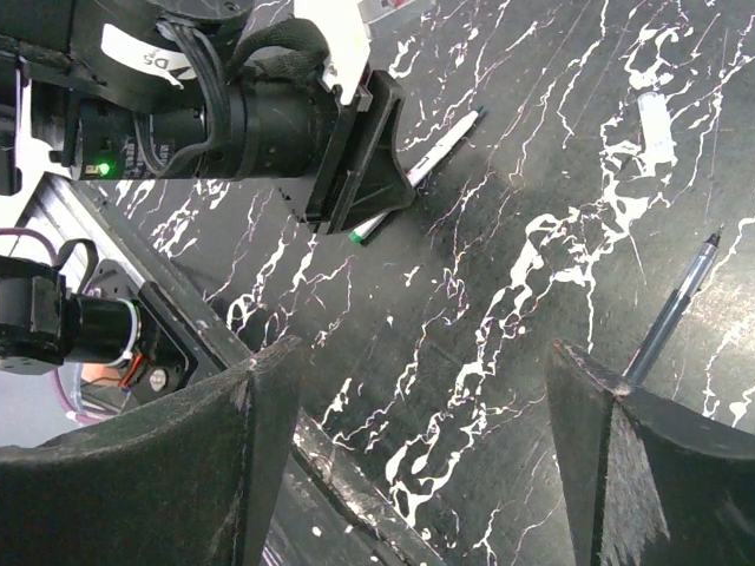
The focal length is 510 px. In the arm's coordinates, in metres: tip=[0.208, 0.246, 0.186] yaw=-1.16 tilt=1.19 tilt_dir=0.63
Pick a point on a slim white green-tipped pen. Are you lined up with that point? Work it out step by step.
Slim white green-tipped pen: pixel (453, 136)
Going straight down, the gripper lands at: (575, 384)
Error right in the image: about -0.070 m
Error up in the image: about 0.175 m
Image right, in the arm's axes = (cos(yaw), sin(yaw)) = (cos(-1.16), sin(-1.16)) = (0.399, -0.917)
Image up, in the arm's axes = (-sin(yaw), cos(yaw)) = (0.917, 0.399)
Move = error right * image right + error up * image up = -0.070 * (0.399, -0.917) + 0.175 * (0.917, 0.399) = (0.133, 0.134) m
Goal = tip + move = (0.208, 0.246) + (0.133, 0.134) = (0.341, 0.380) m
Distance to move = sqrt(0.133^2 + 0.134^2) = 0.189 m
Lined up (within 0.02 m)? 0.189 >= 0.02, so no
